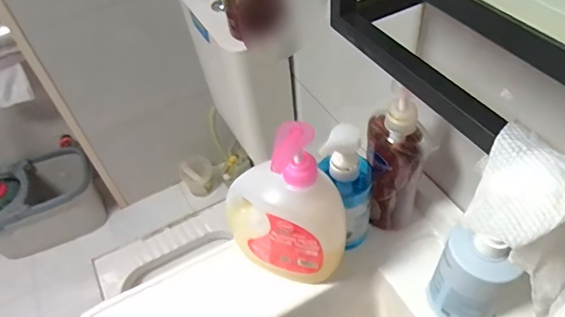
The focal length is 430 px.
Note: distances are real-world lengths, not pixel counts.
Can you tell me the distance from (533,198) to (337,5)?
0.25 meters

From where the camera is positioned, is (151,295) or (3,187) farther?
(3,187)

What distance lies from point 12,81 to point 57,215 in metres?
0.48

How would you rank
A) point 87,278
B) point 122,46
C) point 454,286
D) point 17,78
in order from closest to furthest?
point 454,286
point 17,78
point 122,46
point 87,278

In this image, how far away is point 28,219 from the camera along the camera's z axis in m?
1.43

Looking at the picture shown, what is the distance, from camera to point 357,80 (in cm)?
95.2

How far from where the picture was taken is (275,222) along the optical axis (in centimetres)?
45.7

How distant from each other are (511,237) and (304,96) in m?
0.71

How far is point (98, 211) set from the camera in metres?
1.62

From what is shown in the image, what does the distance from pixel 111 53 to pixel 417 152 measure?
1.23 m

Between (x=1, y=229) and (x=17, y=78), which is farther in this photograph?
(x=1, y=229)

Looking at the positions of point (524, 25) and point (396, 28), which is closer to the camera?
point (524, 25)

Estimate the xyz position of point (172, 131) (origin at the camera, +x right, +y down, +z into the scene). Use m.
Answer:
(-0.459, -0.114, 1.781)

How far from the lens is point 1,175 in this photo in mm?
1491

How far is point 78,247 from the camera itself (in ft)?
5.28

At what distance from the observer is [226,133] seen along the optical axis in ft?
5.15

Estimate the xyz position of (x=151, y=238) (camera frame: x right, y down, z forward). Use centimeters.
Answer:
(-48.4, 29.4, 158.1)

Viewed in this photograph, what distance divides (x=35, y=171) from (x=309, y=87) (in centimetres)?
114.2

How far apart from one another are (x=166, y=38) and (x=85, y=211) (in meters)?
0.70

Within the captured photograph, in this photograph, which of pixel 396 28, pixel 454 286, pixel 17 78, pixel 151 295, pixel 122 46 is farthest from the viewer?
pixel 122 46

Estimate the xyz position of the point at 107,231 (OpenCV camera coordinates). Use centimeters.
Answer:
(-66.4, 27.6, 162.5)

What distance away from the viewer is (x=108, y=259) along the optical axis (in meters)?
1.56

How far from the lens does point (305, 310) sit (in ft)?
1.75
